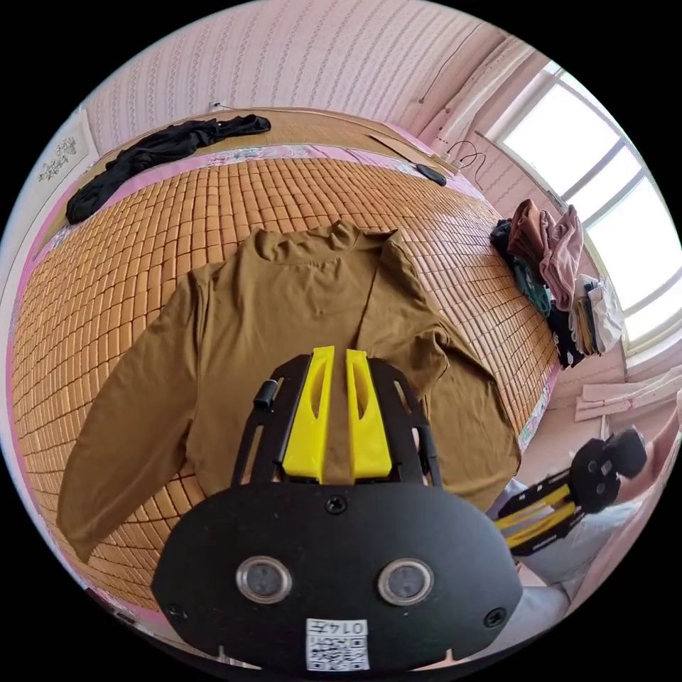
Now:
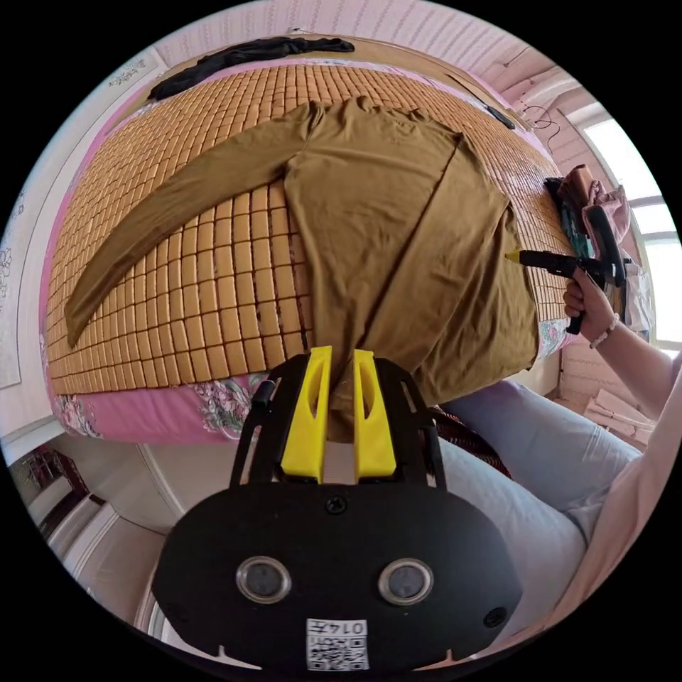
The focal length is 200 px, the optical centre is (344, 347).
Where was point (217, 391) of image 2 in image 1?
out of view
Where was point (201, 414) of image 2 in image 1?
out of view
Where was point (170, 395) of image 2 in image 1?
out of view
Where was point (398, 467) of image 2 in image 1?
on the gripper
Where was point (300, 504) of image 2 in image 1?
on the gripper
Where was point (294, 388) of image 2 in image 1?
on the gripper
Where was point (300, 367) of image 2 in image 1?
on the gripper
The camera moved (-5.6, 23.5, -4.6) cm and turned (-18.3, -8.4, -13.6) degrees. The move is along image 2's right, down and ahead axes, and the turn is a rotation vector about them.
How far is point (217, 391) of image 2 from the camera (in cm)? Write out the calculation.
In image 1: out of view, so can't triangulate
Depth by eye ≈ 22.6 cm
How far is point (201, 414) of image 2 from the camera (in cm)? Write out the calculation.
In image 1: out of view, so can't triangulate
Depth by eye ≈ 22.5 cm
